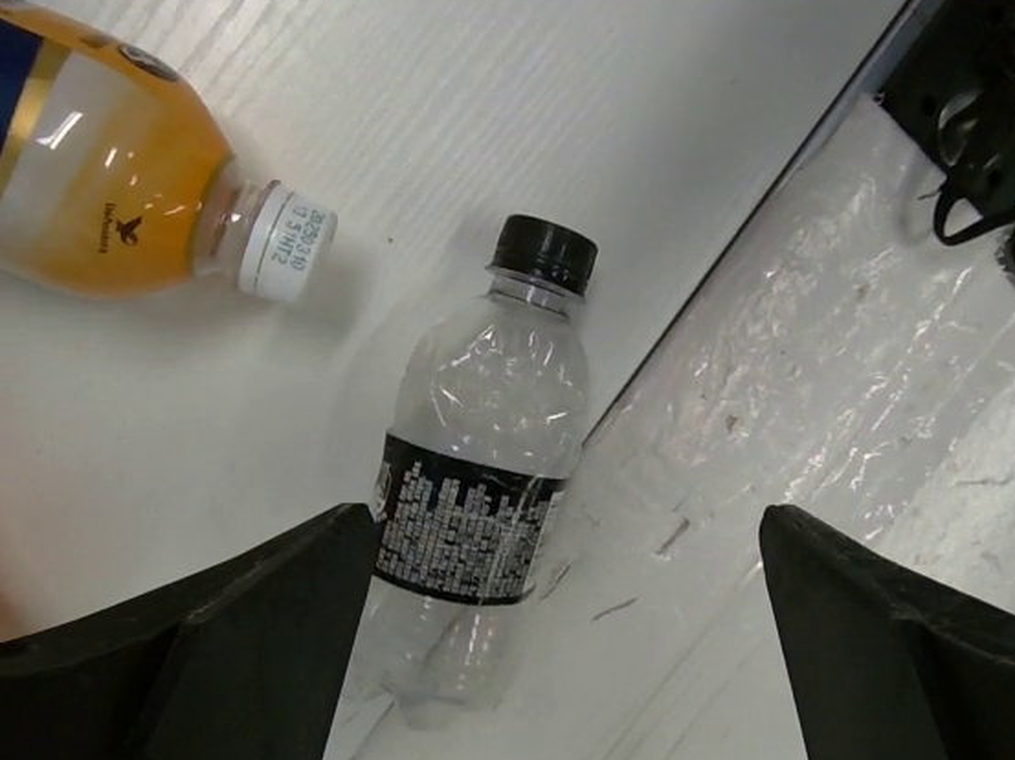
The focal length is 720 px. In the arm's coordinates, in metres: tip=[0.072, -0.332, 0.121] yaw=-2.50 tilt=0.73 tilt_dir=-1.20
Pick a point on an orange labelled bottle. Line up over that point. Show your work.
Orange labelled bottle: pixel (129, 199)
Where the gripper would land: (525, 461)
Error right in the picture ≈ -0.091 m
Error up in the picture ≈ 0.068 m
Picture right, in the arm's axes = (cos(yaw), sin(yaw)) = (cos(-2.50), sin(-2.50)) = (-0.801, -0.598)
Picture up, in the arm's axes = (-sin(yaw), cos(yaw)) = (0.598, -0.801)
Move = error right × picture right + error up × picture up = -0.091 × (-0.801, -0.598) + 0.068 × (0.598, -0.801) = (0.114, 0.000) m
Target = tip + move = (0.072, -0.332) + (0.114, 0.000) = (0.186, -0.332) m
Length of the move = √(0.114² + 0.000²) = 0.114 m
Lined up before moving (within 0.02 m)? 0.114 ≥ 0.02, so no
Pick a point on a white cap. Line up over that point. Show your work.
White cap: pixel (290, 237)
Where the gripper would land: (525, 461)
Error right in the picture ≈ -0.059 m
Error up in the picture ≈ 0.061 m
Picture right, in the arm's axes = (cos(yaw), sin(yaw)) = (cos(-2.50), sin(-2.50)) = (-0.801, -0.598)
Picture up, in the arm's axes = (-sin(yaw), cos(yaw)) = (0.598, -0.801)
Move = error right × picture right + error up × picture up = -0.059 × (-0.801, -0.598) + 0.061 × (0.598, -0.801) = (0.084, -0.014) m
Target = tip + move = (0.072, -0.332) + (0.084, -0.014) = (0.156, -0.346) m
Length of the move = √(0.084² + (-0.014)²) = 0.085 m
Lined up before moving (within 0.02 m)? 0.085 ≥ 0.02, so no
